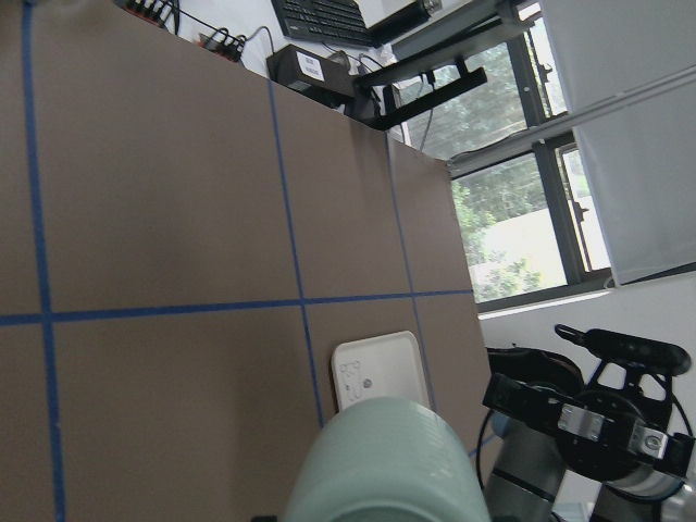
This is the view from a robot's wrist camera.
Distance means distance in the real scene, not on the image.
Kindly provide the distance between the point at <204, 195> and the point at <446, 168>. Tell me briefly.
Approximately 96.7 centimetres.
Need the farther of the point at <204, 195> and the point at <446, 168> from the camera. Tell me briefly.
The point at <446, 168> lies farther out.
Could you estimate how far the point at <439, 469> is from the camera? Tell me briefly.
I'd say 13.8 centimetres.
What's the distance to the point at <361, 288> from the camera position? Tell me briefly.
That's 97.2 centimetres.
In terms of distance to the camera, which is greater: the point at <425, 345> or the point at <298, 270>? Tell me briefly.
Looks like the point at <425, 345>.
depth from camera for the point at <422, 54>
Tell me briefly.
Its depth is about 104.2 centimetres.
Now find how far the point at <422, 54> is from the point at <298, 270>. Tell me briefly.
They're about 54.4 centimetres apart.
